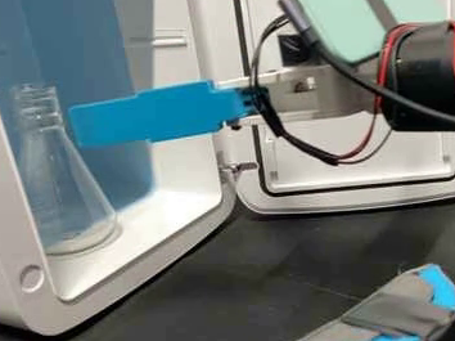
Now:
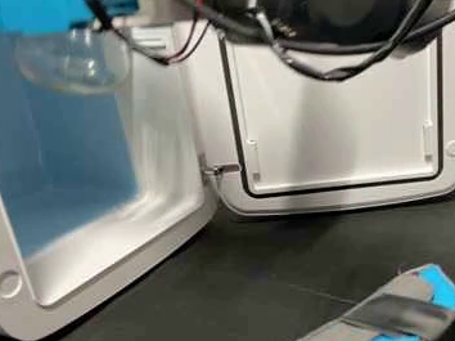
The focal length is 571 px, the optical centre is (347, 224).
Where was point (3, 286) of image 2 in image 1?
[25, 280]
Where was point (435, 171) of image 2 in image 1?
[452, 172]
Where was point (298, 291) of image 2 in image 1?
[314, 290]
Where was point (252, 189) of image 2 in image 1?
[269, 188]
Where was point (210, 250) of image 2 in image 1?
[227, 248]
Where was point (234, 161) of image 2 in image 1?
[252, 159]
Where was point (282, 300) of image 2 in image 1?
[297, 298]
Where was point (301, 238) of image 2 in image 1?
[317, 237]
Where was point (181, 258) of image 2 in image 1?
[199, 255]
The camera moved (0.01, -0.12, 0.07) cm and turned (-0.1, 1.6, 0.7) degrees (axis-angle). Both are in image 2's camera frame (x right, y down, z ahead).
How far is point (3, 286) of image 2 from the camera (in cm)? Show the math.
Same point in image 1: (25, 280)
Lens distortion: too large to triangulate
Depth ≈ 40.7 cm
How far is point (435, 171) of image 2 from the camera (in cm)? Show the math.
Same point in image 1: (452, 172)
Lens distortion: small
Corrected for the turn = (452, 172) rotated by (0.1, -1.6, -0.7) degrees = (435, 170)
Parallax in y = 170 − 171 = -1 px, too small to triangulate
Depth ≈ 61.4 cm
